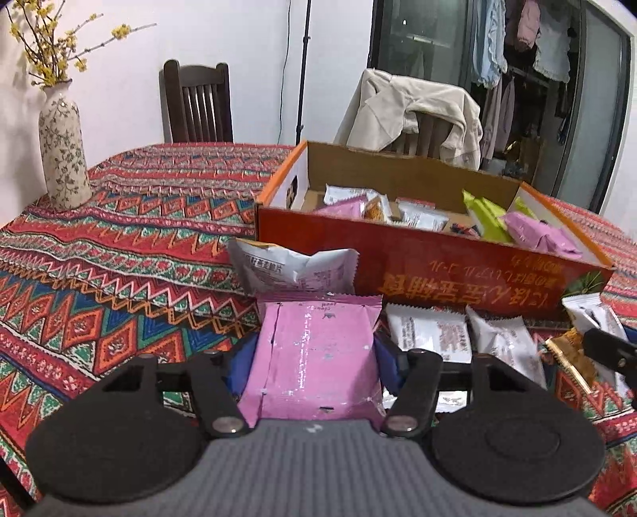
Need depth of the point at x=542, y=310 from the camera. Estimated at 0.205 m.
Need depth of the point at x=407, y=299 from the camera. Estimated at 0.211 m.
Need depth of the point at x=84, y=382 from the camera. Estimated at 0.131 m.
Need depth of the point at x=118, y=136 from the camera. Estimated at 0.526 m.
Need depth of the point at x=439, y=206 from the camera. Estimated at 0.391 m.
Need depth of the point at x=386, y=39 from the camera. Estimated at 1.457 m.
